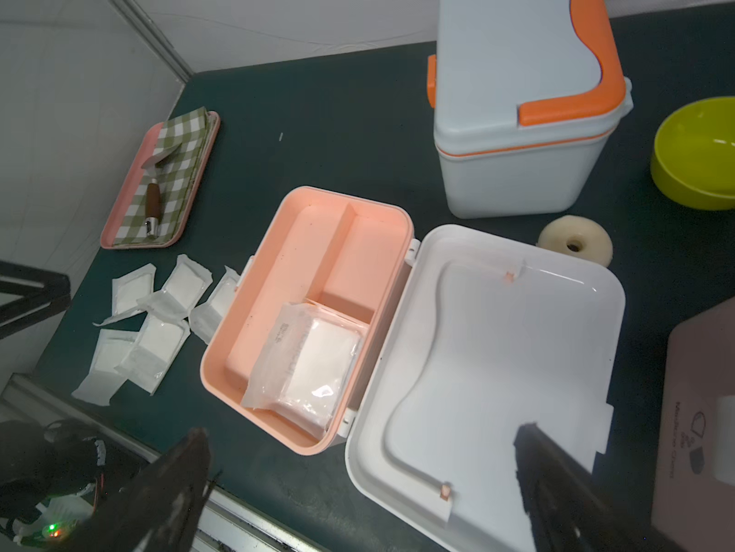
1. I'd like to know which is nearer the camera: the green bowl at (719, 152) or the spot at (676, 512). Use a full sentence.
Of the green bowl at (719, 152) and the spot at (676, 512), the shallower in depth is the spot at (676, 512).
2. I'm trying to tell which is farther from the camera, the spot at (709, 314) or the spot at (149, 307). Use a full sentence.
Of the spot at (709, 314) and the spot at (149, 307), the one sitting further away is the spot at (149, 307).
3. Can you tell me whether the tape roll at (576, 244) or the pale pink kit at (714, 368) is closer to the camera? Use a full sentence.
Between the tape roll at (576, 244) and the pale pink kit at (714, 368), the one closer to the camera is the pale pink kit.
4. The spot at (537, 497) — depth in centimetres? Use a full sentence.
The spot at (537, 497) has a depth from the camera of 8.9 cm.
5. Along the viewing direction, how far away is the spot at (688, 347) in centimetres? Use a full sentence.
The z-distance from the camera to the spot at (688, 347) is 26.6 cm.
